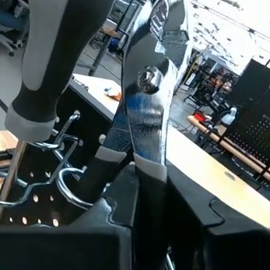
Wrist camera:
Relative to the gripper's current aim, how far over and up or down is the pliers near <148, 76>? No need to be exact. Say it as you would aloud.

left: zero centimetres / up: four centimetres

